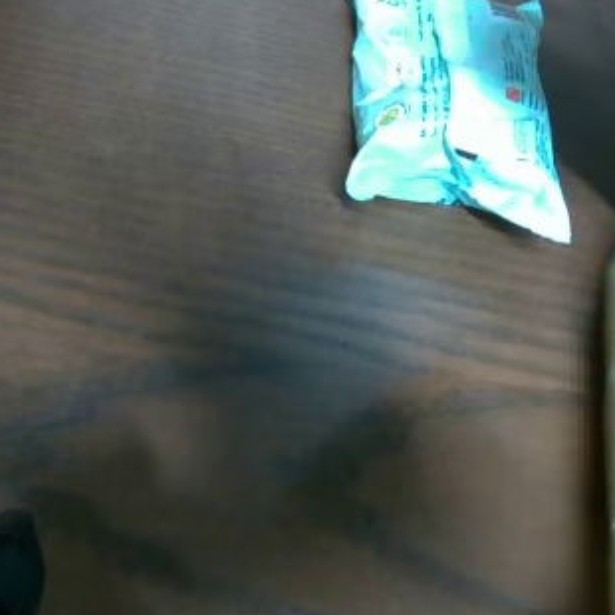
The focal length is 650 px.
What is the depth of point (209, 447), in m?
0.187
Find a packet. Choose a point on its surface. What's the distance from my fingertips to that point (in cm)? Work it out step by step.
Where the fingertips would meet: at (337, 548), depth ≈ 9.5 cm
Packet: at (451, 120), depth ≈ 23.1 cm
Forward = object depth − fingertip depth = 23.1 − 9.5 = 13.6 cm
Right of the fingertips ≈ 4.0 cm
Down from the fingertips ≈ -10.6 cm
Distance = √(forward² + right² + down²) = √(13.6² + 4.0² + (-10.6)²) = 17.7 cm
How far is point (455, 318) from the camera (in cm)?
22.2
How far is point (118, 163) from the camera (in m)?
0.216
